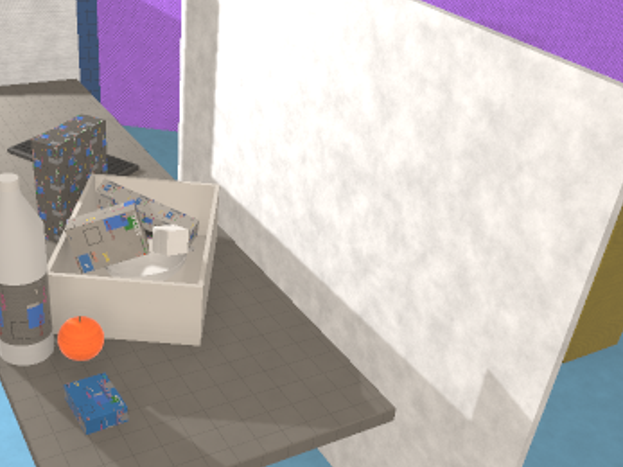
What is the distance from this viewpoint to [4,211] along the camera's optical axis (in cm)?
109.4

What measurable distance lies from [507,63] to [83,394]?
89.9 centimetres

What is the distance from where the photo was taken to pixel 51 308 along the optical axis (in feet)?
4.14

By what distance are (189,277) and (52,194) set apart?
0.31 meters

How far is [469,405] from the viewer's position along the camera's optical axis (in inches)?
64.14

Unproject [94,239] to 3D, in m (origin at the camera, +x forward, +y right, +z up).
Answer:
(1.307, -0.373, -0.011)

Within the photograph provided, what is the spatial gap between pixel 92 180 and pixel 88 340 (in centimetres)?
43.8

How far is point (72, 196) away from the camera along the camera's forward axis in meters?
1.52

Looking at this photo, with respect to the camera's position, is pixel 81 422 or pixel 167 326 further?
pixel 167 326

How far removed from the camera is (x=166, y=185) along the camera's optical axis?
1.57 m

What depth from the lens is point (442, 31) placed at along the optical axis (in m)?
1.52

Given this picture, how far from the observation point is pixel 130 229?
131.6 centimetres

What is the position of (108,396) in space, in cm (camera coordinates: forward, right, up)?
(113.0, -30.6, -24.3)

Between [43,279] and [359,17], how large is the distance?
3.021ft

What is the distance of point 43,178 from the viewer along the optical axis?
4.853 feet
